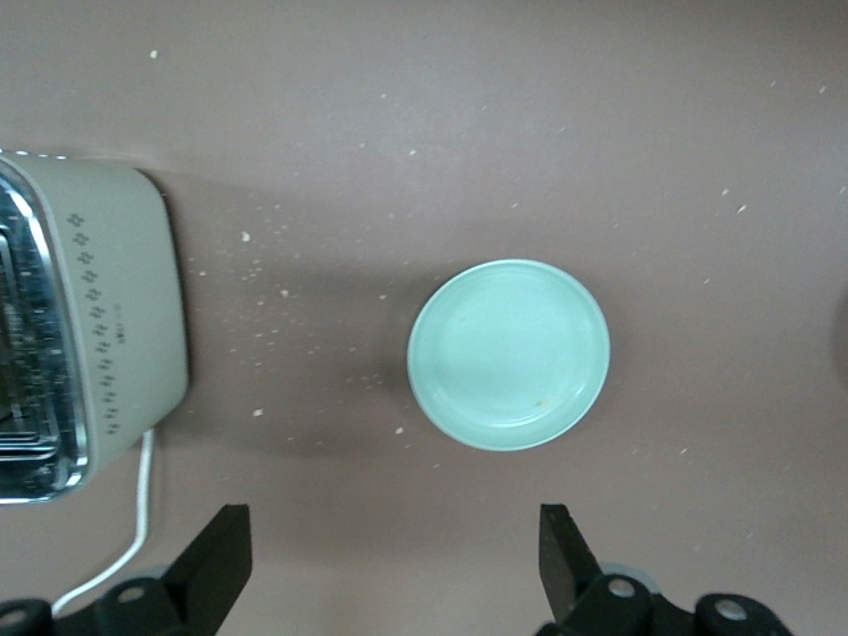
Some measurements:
From the camera's view, compared with the toaster, is the mint-green plate at (508, 357) right or left?
right
Is the mint-green plate at (508, 357) too wide for gripper fingers that max out at 0.3 metres? (yes/no)
no
To get to the toaster, which way along the depth axis does the mint-green plate at (508, 357) move, closer to the camera or farther from it?
closer
